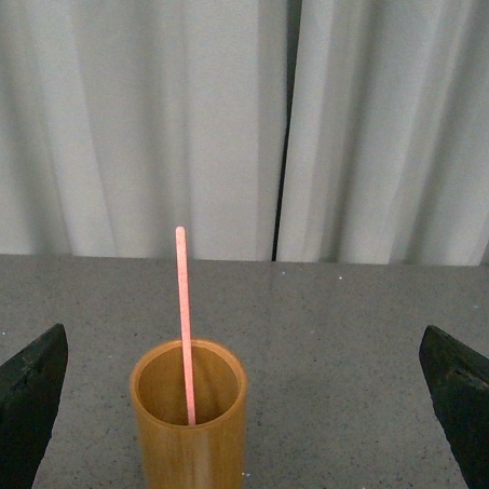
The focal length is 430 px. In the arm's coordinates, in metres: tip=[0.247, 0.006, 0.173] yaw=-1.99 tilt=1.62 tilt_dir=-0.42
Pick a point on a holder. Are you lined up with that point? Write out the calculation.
Holder: at (193, 457)
Going straight down, the gripper lands: below the picture
Error right in the picture ≈ -0.018 m
Error up in the picture ≈ 0.097 m
Picture right, in the arm's axes = (cos(yaw), sin(yaw)) = (cos(-1.99), sin(-1.99)) = (-0.407, -0.913)
Picture up, in the arm's axes = (-sin(yaw), cos(yaw)) = (0.913, -0.407)
Move = error right × picture right + error up × picture up = -0.018 × (-0.407, -0.913) + 0.097 × (0.913, -0.407) = (0.096, -0.023) m
New position = tip + move = (0.247, 0.006) + (0.096, -0.023) = (0.343, -0.017) m
Length of the move = √(0.096² + (-0.023)²) = 0.099 m
Lined up (within 0.02 m)? 0.099 ≥ 0.02, so no
